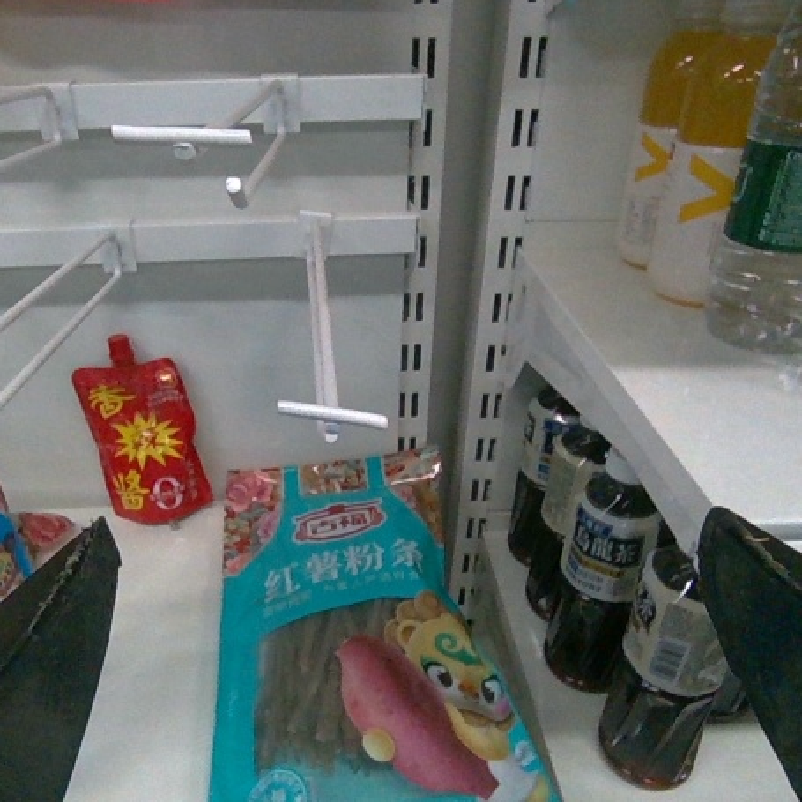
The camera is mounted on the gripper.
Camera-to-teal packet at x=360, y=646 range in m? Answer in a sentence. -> The depth is 0.463 m.
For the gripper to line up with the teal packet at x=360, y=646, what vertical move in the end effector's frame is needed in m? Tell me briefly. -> Target offset 0.305 m down.
